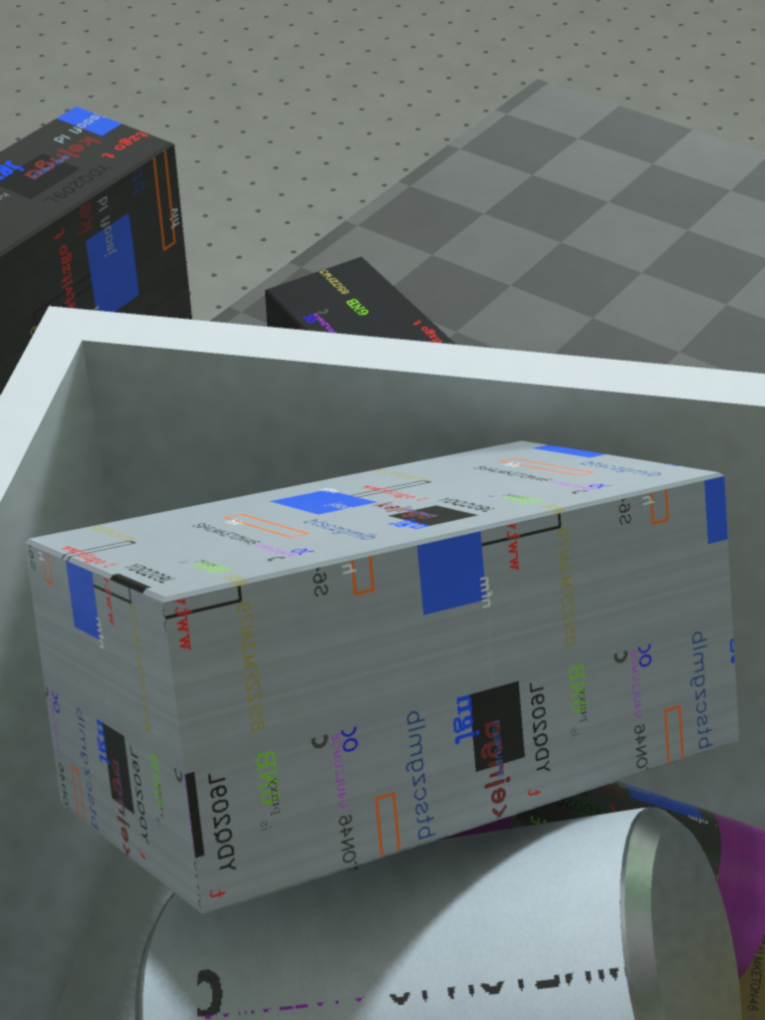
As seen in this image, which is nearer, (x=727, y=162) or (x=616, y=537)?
(x=616, y=537)

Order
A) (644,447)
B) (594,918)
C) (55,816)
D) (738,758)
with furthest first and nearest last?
(738,758), (55,816), (644,447), (594,918)

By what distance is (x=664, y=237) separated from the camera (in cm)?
79.0

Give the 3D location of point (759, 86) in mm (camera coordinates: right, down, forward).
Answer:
(506, -569, 2319)

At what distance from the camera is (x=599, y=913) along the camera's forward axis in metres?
0.341

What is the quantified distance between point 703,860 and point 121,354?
0.195m

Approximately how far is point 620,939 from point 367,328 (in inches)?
14.83

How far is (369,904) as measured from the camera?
368mm

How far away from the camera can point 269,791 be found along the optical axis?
1.072 ft

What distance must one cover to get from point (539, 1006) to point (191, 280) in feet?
5.605

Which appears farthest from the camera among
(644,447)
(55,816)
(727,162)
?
(727,162)

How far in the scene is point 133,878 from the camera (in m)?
0.526

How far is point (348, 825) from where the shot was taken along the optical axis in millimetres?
337

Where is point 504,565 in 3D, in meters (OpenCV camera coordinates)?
(0.025, 0.011, 0.348)

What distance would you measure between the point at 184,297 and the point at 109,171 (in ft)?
0.199

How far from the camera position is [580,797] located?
0.423 m

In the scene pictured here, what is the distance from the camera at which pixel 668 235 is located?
2.595ft

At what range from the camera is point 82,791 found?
37.3 cm

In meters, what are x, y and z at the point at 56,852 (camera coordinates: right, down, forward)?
(-0.090, 0.094, 0.475)

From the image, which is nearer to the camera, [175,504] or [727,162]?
[175,504]

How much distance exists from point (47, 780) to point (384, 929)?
134 millimetres

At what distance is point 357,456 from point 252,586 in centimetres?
14.5
